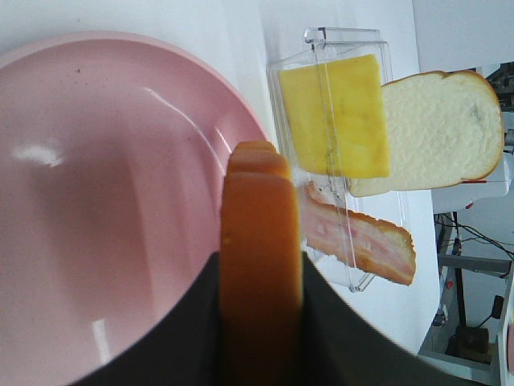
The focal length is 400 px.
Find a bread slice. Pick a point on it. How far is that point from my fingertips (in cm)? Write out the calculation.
Where the fingertips would meet: pixel (255, 279), depth ≈ 12.1 cm
Bread slice: pixel (445, 132), depth ≈ 34.4 cm
Forward = object depth - fingertip depth = 34.4 - 12.1 = 22.3 cm
Right of the fingertips ≈ 16.3 cm
Down from the fingertips ≈ -6.9 cm
Distance = √(forward² + right² + down²) = √(22.3² + 16.3² + (-6.9)²) = 28.5 cm
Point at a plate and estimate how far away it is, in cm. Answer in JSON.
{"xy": [120, 128], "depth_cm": 19.5}
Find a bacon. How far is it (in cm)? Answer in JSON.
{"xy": [382, 245], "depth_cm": 27.6}
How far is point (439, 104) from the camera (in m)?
0.340
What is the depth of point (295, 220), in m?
0.086
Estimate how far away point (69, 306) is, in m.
0.175
